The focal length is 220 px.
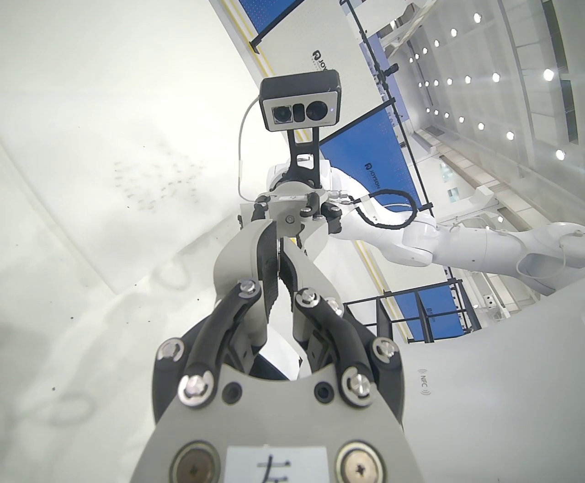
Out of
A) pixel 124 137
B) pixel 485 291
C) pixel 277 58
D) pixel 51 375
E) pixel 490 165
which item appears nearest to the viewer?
pixel 51 375

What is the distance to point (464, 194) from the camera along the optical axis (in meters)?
5.79

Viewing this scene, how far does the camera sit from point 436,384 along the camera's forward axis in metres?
0.30

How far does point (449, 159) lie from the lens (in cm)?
588.4

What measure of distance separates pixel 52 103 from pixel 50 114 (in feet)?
0.05

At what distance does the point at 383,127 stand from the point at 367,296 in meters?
2.63

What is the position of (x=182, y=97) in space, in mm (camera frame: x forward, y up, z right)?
(346, 238, -167)

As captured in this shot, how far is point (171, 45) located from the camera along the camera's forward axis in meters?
0.36

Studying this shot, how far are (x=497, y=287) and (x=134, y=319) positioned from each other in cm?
679.5

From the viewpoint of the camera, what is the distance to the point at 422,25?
526.9 centimetres

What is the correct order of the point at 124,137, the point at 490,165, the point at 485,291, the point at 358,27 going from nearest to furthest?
the point at 124,137 → the point at 358,27 → the point at 485,291 → the point at 490,165

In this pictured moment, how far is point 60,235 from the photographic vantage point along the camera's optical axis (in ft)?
0.59

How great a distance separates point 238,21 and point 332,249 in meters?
3.15

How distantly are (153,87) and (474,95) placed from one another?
7893 millimetres

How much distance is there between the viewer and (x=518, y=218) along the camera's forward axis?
4.71 meters

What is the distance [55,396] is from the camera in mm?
147

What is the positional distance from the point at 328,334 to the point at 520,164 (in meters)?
7.50

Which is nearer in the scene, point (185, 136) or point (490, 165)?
point (185, 136)

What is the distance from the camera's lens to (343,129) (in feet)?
9.83

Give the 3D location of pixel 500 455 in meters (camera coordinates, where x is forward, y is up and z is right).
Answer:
(0.222, -0.256, 0.260)

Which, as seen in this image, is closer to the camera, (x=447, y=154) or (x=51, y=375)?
(x=51, y=375)

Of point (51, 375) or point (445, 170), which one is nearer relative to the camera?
point (51, 375)

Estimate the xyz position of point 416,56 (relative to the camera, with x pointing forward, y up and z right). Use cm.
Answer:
(569.5, 517.5, 367.1)
